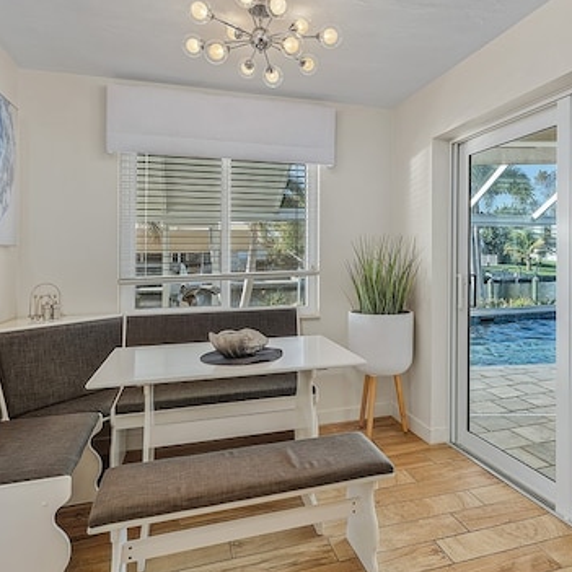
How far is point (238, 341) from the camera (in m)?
2.178
